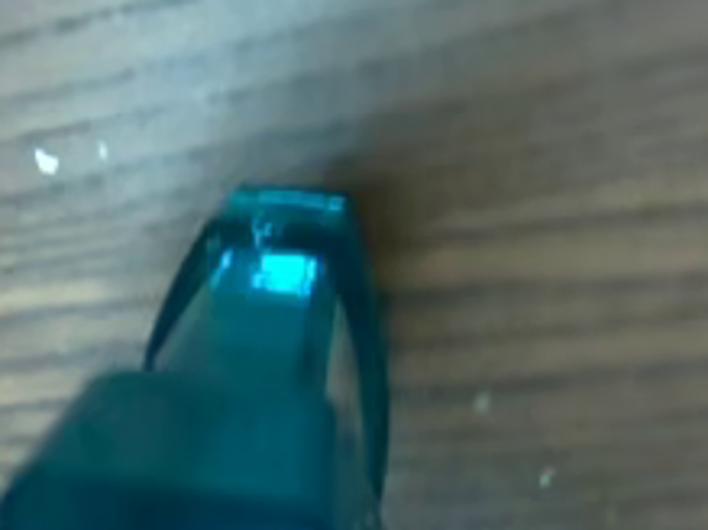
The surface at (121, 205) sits 18.6 centimeters from the camera.
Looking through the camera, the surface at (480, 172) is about 18.5 centimeters away.
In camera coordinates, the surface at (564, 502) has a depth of 19.8 centimeters.
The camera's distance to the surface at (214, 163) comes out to 18.4 centimeters.
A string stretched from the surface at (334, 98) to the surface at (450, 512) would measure 7.9 centimeters.
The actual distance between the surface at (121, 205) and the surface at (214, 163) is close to 1.9 centimeters.
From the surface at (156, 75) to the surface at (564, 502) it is 10.7 centimeters.
